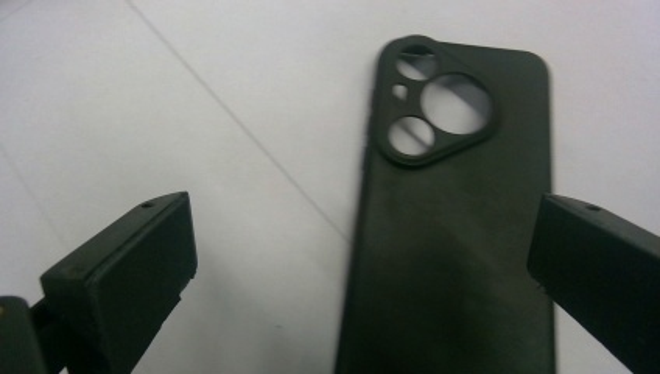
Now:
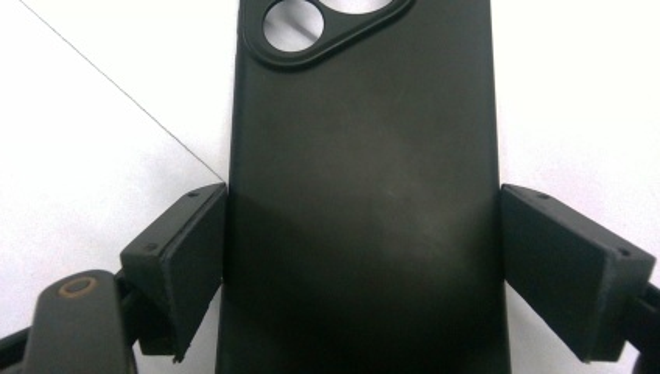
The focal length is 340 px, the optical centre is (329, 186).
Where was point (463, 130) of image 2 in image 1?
[528, 224]
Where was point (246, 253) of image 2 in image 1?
[363, 295]
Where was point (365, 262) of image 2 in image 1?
[451, 314]
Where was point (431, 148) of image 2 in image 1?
[505, 235]
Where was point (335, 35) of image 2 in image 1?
[441, 147]
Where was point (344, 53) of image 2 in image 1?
[445, 160]
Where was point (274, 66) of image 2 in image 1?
[396, 163]
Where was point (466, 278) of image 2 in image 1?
[527, 336]
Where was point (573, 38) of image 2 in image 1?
[611, 163]
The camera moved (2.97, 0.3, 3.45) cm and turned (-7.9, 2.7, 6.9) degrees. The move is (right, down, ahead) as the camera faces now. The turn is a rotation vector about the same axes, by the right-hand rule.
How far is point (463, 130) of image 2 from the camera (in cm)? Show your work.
Match in image 1: (528, 224)
Lens distortion: small
Without the rotation = (528, 224) rotated by (7.9, -2.7, -6.9) degrees = (507, 154)
Disparity in x = 507 - 463 = 44 px
Pixels from centre = 507 - 329 = 178 px
Depth = (focal length * move right - pixels from centre * move ahead) / disparity = (340 * 2.97 - 178 * 3.45) / 44 = (1009.8 - 614.1) / 44 = 395.7 / 44 = 9.0 cm
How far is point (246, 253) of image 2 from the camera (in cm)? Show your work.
Match in image 1: (363, 295)
Lens distortion: small
Without the rotation = (363, 295) rotated by (7.9, -2.7, -6.9) degrees = (356, 241)
Disparity in x = 356 - 246 = 110 px
Pixels from centre = 356 - 329 = 27 px
Depth = (focal length * move right - pixels from centre * move ahead) / disparity = (340 * 2.97 - 27 * 3.45) / 110 = (1009.8 - 93.15) / 110 = 916.65 / 110 = 8.3 cm
